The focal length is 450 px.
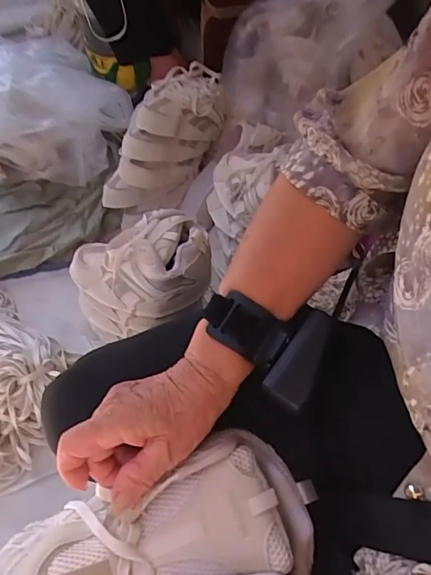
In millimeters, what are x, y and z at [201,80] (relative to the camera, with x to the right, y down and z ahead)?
(-27, -401, 880)

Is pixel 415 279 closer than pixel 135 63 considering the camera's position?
Yes

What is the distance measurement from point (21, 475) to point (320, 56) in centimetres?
95.8

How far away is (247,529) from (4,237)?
2.770 ft

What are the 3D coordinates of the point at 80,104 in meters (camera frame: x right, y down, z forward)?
(-0.299, -0.404, 1.004)

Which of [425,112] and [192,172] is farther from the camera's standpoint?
[192,172]

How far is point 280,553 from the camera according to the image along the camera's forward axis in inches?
11.51

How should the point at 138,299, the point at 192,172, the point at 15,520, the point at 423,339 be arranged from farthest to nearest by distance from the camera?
the point at 192,172 > the point at 15,520 > the point at 138,299 > the point at 423,339

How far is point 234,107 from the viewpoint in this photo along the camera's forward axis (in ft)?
3.086

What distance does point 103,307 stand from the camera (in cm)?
62.8

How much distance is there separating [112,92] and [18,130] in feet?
0.733

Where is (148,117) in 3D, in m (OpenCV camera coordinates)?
(-0.116, -0.295, 0.788)

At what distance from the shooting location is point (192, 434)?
1.009 ft

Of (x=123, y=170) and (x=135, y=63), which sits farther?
(x=135, y=63)

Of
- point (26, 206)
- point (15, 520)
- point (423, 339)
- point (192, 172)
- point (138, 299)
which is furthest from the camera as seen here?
point (26, 206)

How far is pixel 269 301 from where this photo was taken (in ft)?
1.031

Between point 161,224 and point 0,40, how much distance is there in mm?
910

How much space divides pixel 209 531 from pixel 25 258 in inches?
30.33

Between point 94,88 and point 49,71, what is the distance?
110mm

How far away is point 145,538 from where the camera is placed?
30.7 cm

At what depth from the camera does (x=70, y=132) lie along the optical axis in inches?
39.19

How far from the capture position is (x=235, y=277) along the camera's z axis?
0.319 meters

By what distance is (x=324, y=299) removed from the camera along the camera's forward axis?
1.271 ft
